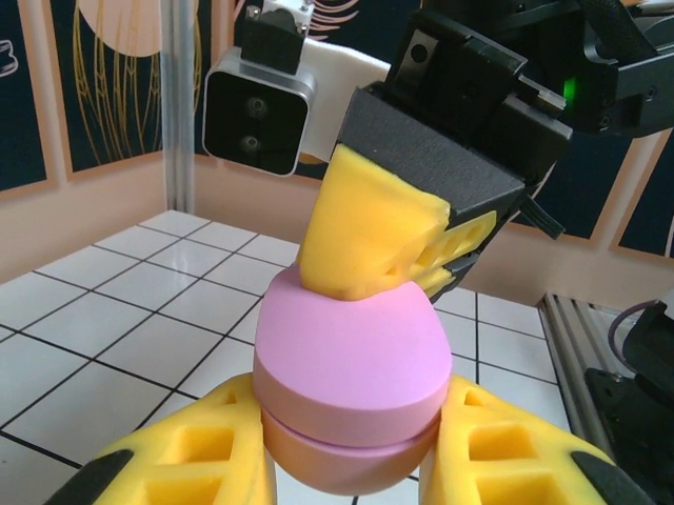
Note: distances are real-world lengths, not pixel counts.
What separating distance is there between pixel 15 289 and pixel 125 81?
0.36 metres

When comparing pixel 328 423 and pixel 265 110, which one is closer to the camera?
pixel 328 423

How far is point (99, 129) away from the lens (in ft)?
2.09

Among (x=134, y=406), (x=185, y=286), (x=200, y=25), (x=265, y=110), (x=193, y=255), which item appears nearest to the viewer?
(x=265, y=110)

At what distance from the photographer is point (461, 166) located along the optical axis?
11.6cm

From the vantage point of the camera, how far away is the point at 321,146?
0.597ft

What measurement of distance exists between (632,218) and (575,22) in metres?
0.58

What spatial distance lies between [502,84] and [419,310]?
0.266ft

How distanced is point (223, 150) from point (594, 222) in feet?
2.22

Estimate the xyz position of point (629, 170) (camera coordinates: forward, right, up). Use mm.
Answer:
(628, 448, 128)

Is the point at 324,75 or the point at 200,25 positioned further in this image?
the point at 200,25

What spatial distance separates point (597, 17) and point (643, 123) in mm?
56

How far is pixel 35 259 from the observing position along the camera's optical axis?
0.58 m

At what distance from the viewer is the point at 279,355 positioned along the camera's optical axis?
7.4 cm

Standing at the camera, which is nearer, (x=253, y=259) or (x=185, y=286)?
(x=185, y=286)

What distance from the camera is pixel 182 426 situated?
0.07 metres

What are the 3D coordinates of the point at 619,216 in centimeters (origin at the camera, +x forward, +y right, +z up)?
(65.5, 45.2, 6.1)

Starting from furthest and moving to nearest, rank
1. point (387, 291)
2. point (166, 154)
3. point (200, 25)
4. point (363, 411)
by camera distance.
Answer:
point (166, 154)
point (200, 25)
point (387, 291)
point (363, 411)

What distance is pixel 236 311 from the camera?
0.55m

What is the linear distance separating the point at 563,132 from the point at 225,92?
12.1cm

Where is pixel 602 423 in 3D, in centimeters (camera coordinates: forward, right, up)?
(45.4, 29.5, -18.6)

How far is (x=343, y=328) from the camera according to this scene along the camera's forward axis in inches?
3.21

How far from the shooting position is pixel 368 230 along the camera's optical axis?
0.10 meters
